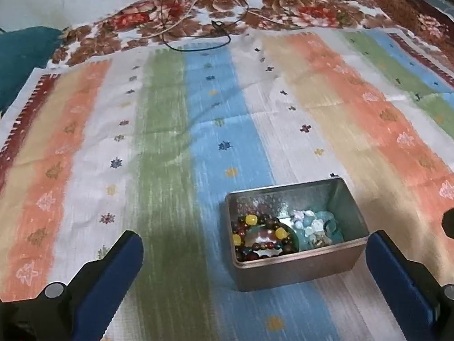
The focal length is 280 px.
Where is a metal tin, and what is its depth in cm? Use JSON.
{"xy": [330, 194], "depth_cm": 33.4}
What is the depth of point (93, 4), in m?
0.837
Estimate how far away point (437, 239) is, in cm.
31.1
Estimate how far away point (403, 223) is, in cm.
33.5
